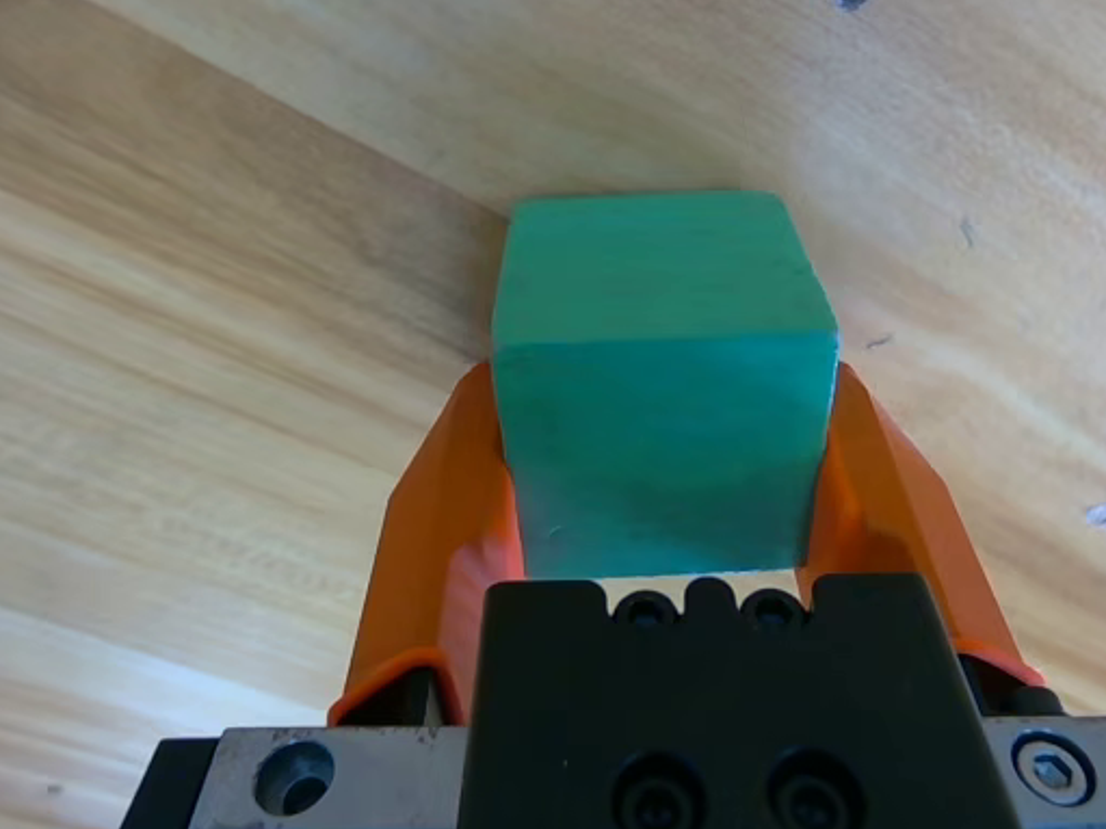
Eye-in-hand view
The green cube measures 4.1 centimetres across.
